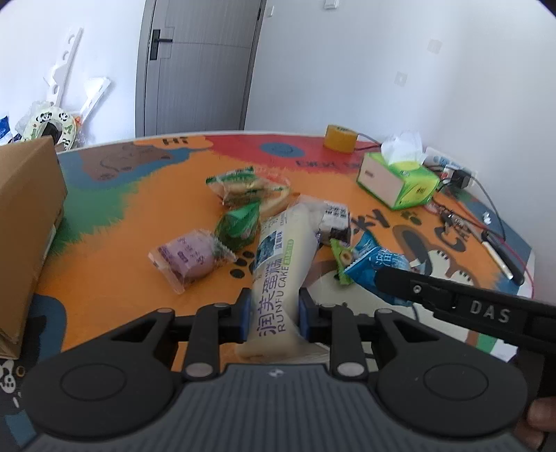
Checking: how far is the long white cake pack at 282,265 from my camera right now?
1) 99mm
2) 144mm
2
Camera-to-tabletop at 104,285 range?
1) 107mm
2) 181mm
3) 305mm
2
Which one is more in the foreground, the point at 456,272 or the point at 186,444?
1) the point at 456,272
2) the point at 186,444
2
Depth to the point at 190,79, please.
1) 3284mm
2) 1530mm
3) 7048mm
2
Give me the range from the camera to the point at 193,137.
1) 492mm
2) 1003mm
3) 242mm
4) 119mm
1
How far from the camera would you say the point at 149,191 is?
1) 198mm
2) 306mm
2
